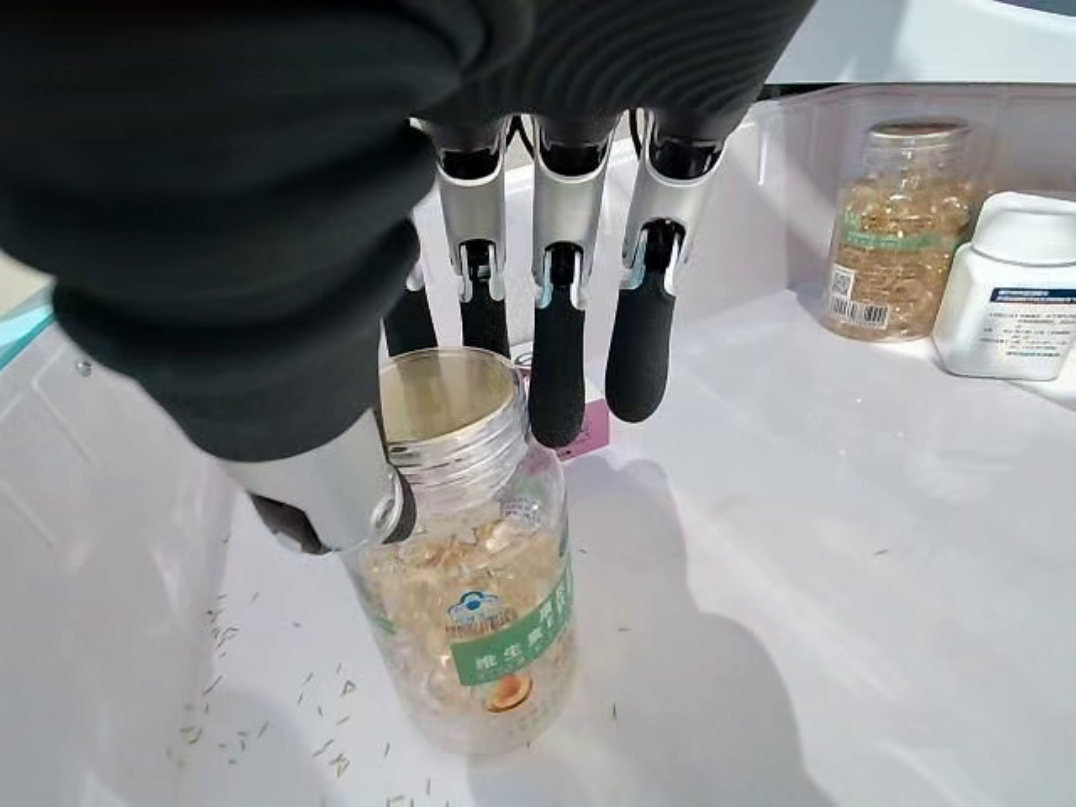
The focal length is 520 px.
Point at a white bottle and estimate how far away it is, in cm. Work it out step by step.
Position in the image: (1006, 318)
Opposite edges: (1004, 192), (1004, 377)
Size in the image = 377 − 192 = 185 px
Real size ≈ 7.0 cm
Depth = focal length × real size / size in the image = 520 × 7.0 / 185 = 19.7 cm
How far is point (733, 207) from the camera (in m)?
0.259
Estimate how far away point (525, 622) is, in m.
0.124
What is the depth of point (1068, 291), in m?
0.184
